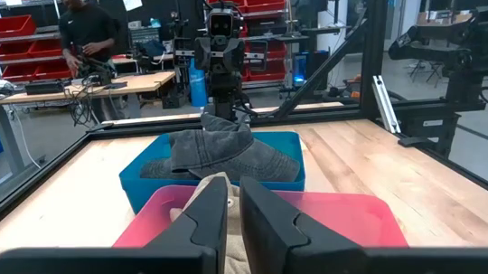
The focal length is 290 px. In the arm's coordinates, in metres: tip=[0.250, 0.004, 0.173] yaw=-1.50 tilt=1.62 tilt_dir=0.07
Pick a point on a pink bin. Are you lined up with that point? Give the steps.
Pink bin: pixel (356, 215)
Where the gripper would land if it went straight down: below the picture
Error right in the picture ≈ 0.134 m
Error up in the picture ≈ 0.167 m
Picture right, in the arm's axes = (cos(yaw), sin(yaw)) = (cos(-1.50), sin(-1.50)) = (0.071, -0.997)
Picture up, in the arm's axes = (-sin(yaw), cos(yaw)) = (0.997, 0.071)
Move = error right × picture right + error up × picture up = 0.134 × (0.071, -0.997) + 0.167 × (0.997, 0.071) = (0.176, -0.122) m
Target = tip + move = (0.250, 0.004) + (0.176, -0.122) = (0.426, -0.118) m
Length of the move = √(0.176² + (-0.122)²) = 0.214 m
Lined up (within 0.02 m)? 0.214 ≥ 0.02, so no
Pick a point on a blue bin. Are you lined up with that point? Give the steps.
Blue bin: pixel (139, 188)
Where the gripper would land if it went straight down: below the picture
Error right in the picture ≈ -0.117 m
Error up in the picture ≈ 0.274 m
Picture right, in the arm's axes = (cos(yaw), sin(yaw)) = (cos(-1.50), sin(-1.50)) = (0.071, -0.997)
Picture up, in the arm's axes = (-sin(yaw), cos(yaw)) = (0.997, 0.071)
Move = error right × picture right + error up × picture up = -0.117 × (0.071, -0.997) + 0.274 × (0.997, 0.071) = (0.265, 0.136) m
Target = tip + move = (0.250, 0.004) + (0.265, 0.136) = (0.515, 0.140) m
Length of the move = √(0.265² + 0.136²) = 0.298 m
Lined up (within 0.02 m)? 0.298 ≥ 0.02, so no
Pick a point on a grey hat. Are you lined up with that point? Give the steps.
Grey hat: pixel (220, 148)
Where the gripper would land if it went straight down: below the picture
Error right in the picture ≈ -0.001 m
Error up in the picture ≈ 0.274 m
Picture right, in the arm's axes = (cos(yaw), sin(yaw)) = (cos(-1.50), sin(-1.50)) = (0.071, -0.997)
Picture up, in the arm's axes = (-sin(yaw), cos(yaw)) = (0.997, 0.071)
Move = error right × picture right + error up × picture up = -0.001 × (0.071, -0.997) + 0.274 × (0.997, 0.071) = (0.273, 0.020) m
Target = tip + move = (0.250, 0.004) + (0.273, 0.020) = (0.523, 0.024) m
Length of the move = √(0.273² + 0.020²) = 0.274 m
Lined up (within 0.02 m)? 0.274 ≥ 0.02, so no
